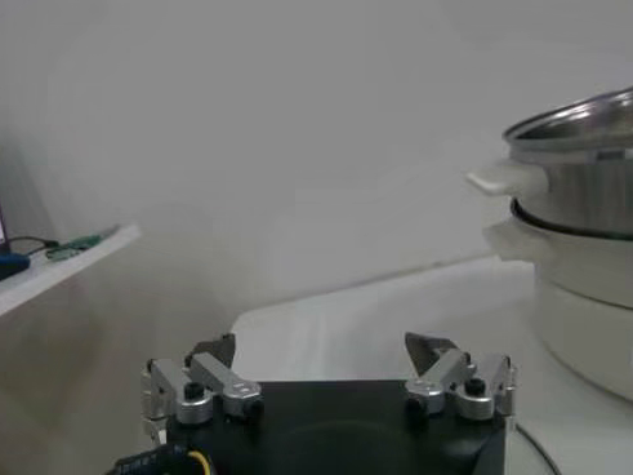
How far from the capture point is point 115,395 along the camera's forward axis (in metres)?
0.85

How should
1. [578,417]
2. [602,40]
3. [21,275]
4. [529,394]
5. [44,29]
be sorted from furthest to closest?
[44,29] > [602,40] > [21,275] > [529,394] > [578,417]

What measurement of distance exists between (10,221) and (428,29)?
79.5cm

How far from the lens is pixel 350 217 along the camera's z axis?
708mm

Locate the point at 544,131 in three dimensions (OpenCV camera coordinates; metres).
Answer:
(0.240, -0.112, 0.454)

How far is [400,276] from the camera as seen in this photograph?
0.72 meters

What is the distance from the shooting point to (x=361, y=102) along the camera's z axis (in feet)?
2.15

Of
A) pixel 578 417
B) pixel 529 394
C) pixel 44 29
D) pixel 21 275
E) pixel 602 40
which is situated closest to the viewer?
pixel 578 417

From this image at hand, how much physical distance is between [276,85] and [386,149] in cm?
19.8

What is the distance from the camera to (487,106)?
0.64 metres

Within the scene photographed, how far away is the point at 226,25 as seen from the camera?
0.64 m

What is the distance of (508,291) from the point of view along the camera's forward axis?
0.57 meters

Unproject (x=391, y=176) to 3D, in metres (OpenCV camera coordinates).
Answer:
(0.118, -0.098, 0.683)

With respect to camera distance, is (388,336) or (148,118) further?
(148,118)

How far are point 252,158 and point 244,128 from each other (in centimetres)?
4.9

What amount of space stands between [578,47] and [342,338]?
0.53 meters

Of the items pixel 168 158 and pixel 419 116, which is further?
pixel 168 158

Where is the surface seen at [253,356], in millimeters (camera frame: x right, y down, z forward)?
(-88, 164, 579)

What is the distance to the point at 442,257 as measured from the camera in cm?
71.1

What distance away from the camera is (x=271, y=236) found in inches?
28.66

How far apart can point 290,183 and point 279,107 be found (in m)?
0.12

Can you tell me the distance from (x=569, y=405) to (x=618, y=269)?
129 millimetres

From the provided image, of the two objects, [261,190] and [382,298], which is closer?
[382,298]
